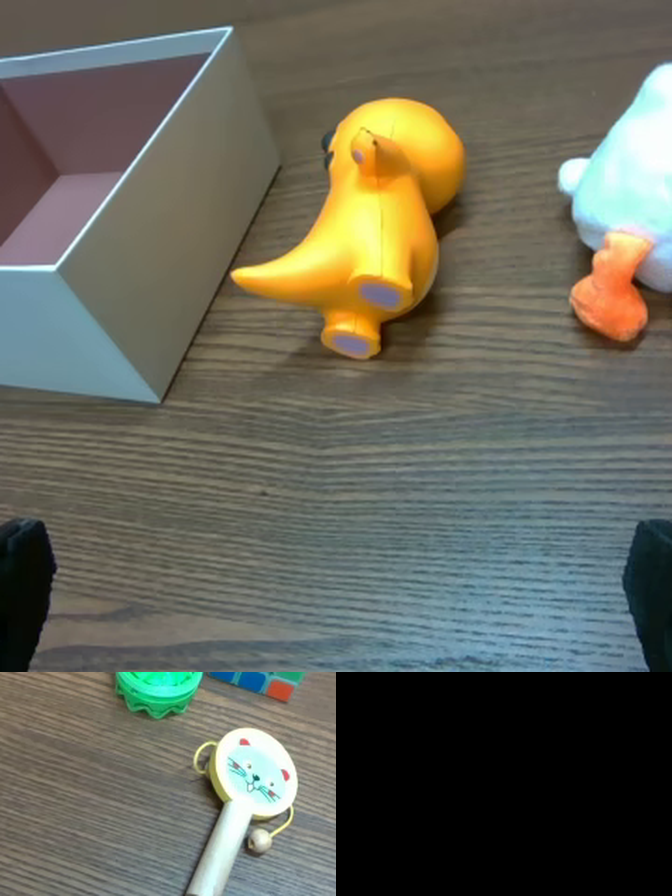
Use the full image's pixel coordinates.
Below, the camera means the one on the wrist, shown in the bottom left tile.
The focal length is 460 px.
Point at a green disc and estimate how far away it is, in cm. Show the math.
Pixel: (160, 672)
Endpoints: (115, 675), (202, 675)
Size in the image = 202 − 115 = 87 px
Physical size ≈ 5.1 cm
Distance from the camera = focal length × physical size / size in the image = 460 × 5.1 / 87 = 27.0 cm
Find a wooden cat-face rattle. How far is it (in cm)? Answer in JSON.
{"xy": [243, 800], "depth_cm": 23.0}
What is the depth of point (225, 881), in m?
0.206
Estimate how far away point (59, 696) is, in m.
0.273
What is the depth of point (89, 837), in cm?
22.1
